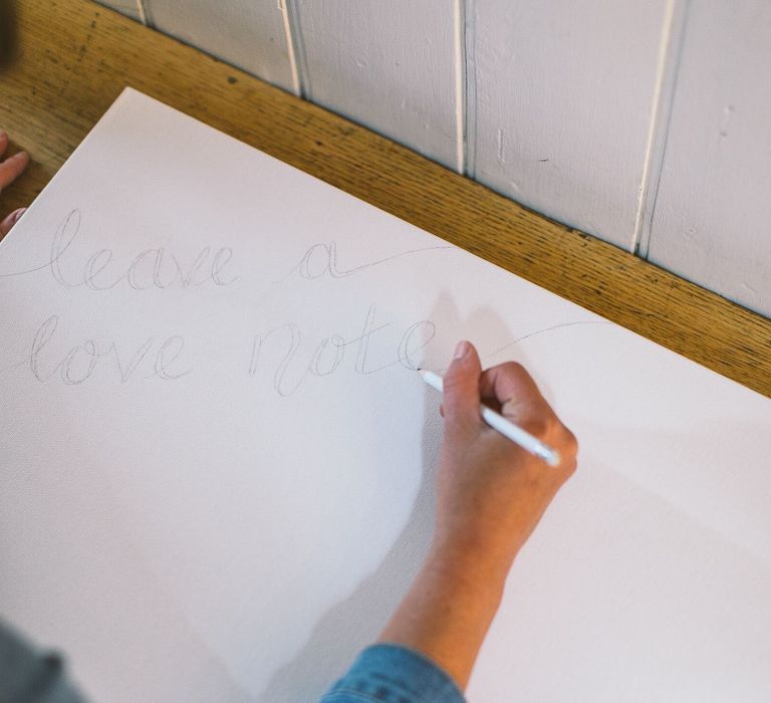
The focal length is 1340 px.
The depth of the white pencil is 90.7 cm.
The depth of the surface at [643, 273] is 102.3 cm.
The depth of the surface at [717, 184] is 93.9 cm.
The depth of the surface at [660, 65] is 88.8 cm.
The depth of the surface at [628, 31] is 88.2 cm.
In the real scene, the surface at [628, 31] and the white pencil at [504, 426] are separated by 27.5 cm, point to point.
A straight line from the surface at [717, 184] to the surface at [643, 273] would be 10.8 cm long.
